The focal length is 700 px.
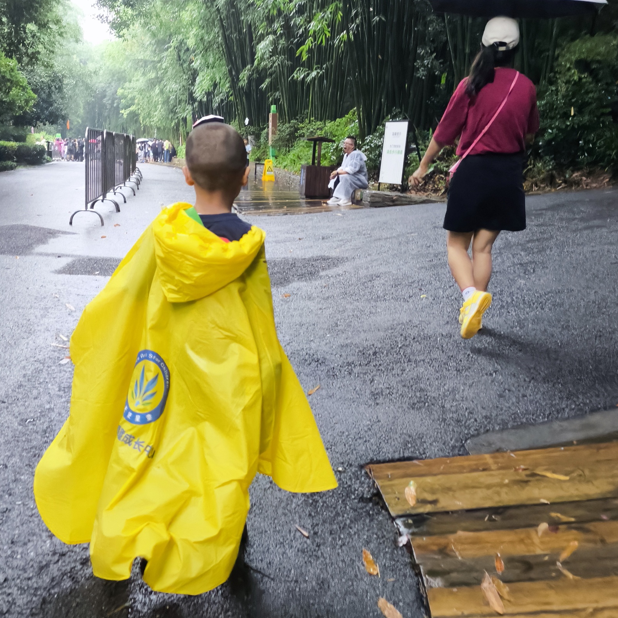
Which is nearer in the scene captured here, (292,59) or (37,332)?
(37,332)

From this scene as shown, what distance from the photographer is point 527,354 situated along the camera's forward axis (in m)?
4.12

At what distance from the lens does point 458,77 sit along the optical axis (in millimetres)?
12152

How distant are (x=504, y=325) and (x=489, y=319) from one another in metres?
0.14

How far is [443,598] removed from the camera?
2.03 meters

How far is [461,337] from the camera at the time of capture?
441 centimetres

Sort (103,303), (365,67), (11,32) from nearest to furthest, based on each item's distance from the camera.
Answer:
(103,303), (365,67), (11,32)

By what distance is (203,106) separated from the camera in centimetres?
4010

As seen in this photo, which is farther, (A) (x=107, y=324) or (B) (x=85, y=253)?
(B) (x=85, y=253)

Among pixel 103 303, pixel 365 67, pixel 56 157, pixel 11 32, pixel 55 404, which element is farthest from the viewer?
pixel 56 157

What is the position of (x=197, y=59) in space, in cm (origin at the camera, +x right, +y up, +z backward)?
(-440, 982, -2757)

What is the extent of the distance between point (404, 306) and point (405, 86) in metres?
9.66

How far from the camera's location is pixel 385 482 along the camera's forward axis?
8.85 feet

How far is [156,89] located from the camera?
4299 cm

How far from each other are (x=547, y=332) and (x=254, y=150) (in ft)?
72.9

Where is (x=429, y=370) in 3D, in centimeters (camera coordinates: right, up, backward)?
(67, -34, -389)

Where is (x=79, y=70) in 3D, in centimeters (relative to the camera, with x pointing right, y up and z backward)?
(-2462, 2556, -7453)

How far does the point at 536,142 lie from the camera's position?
12.1 meters

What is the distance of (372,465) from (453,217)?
80.7 inches

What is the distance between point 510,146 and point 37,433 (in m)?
3.07

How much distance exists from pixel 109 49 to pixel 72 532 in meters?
63.7

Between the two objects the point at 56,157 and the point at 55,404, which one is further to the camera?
the point at 56,157

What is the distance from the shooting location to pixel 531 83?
13.6 ft
